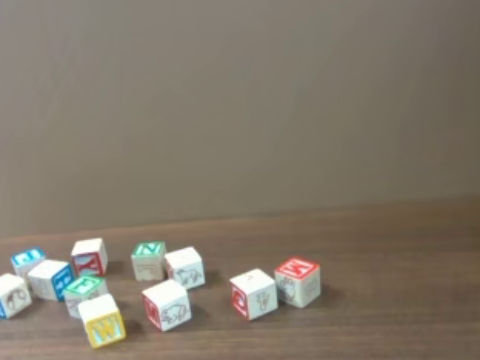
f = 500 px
1. Does the width of the yellow cube at (x=99, y=310) exceed 0.01 m? Write 1 for yes and 0 for no.
1
2. How much distance separates the camera from the pale whitish wooden letter cube at (x=253, y=286)? Round it. Use a full sentence.
The distance between the lens and the pale whitish wooden letter cube at (x=253, y=286) is 0.43 m.
3. How wide is the pale whitish wooden letter cube at (x=253, y=286) from the gripper's point of view? Round it. Use a full sentence.
A grasp on the pale whitish wooden letter cube at (x=253, y=286) requires a jaw opening of about 0.04 m.
